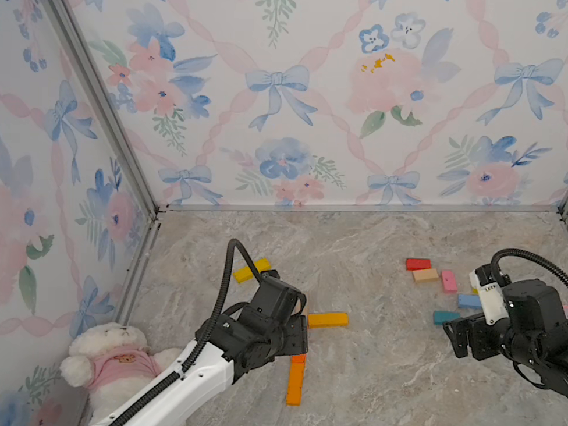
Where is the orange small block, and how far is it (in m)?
(295, 389), 0.896 m
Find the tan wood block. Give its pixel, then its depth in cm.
(421, 275), 107.1 cm
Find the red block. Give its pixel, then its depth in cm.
(412, 263), 110.9 cm
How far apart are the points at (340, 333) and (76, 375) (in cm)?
51.9
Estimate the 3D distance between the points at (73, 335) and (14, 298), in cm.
18.6
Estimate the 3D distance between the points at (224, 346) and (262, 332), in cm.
7.2
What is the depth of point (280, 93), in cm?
100.0
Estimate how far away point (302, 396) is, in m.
0.887
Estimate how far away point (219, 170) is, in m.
1.164
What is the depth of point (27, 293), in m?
0.758
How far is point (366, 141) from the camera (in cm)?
109.6
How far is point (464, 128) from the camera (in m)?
1.066
